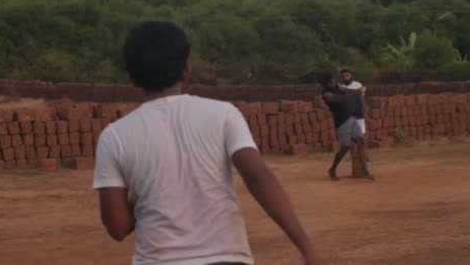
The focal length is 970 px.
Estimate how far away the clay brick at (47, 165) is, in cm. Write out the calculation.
Edge pixels: (38, 163), (58, 163)
Real size ≈ 31.7 cm
Size in pixels = 58 − 38 = 20 px
Depth = focal length × real size / size in pixels = 970 × 31.7 / 20 = 1537.5 cm
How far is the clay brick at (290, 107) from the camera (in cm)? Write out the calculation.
Edge pixels: (280, 106), (299, 106)
Real size ≈ 37.5 cm
Size in pixels = 299 − 280 = 19 px
Depth = focal length × real size / size in pixels = 970 × 37.5 / 19 = 1914.5 cm
